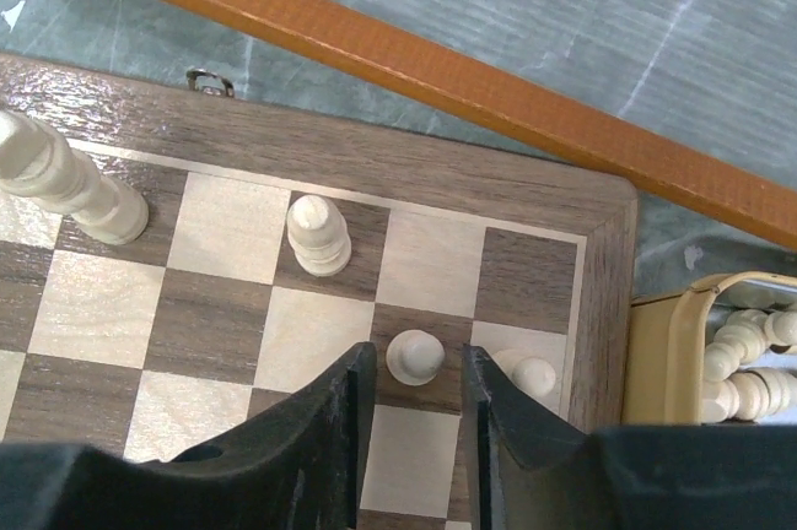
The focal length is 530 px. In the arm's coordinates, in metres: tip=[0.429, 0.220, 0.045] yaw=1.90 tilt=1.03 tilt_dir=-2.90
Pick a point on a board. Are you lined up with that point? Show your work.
Board: at (123, 346)
Where the gripper would land, going straight down: (415, 359)
Gap right in the picture ≈ -0.082 m
Gap up in the picture ≈ 0.004 m
Picture right, in the arm's axes = (cos(yaw), sin(yaw)) = (cos(1.90), sin(1.90)) = (-0.323, 0.946)
Picture up, in the arm's axes = (-sin(yaw), cos(yaw)) = (-0.946, -0.323)
Move = gap right × picture right + gap up × picture up = -0.082 × (-0.323, 0.946) + 0.004 × (-0.946, -0.323) = (0.023, -0.079) m
Goal = tip + move = (0.429, 0.220) + (0.023, -0.079) = (0.452, 0.141) m
Length of the move = √(0.023² + (-0.079)²) = 0.082 m
Lined up (within 0.02 m)? 0.082 ≥ 0.02, so no
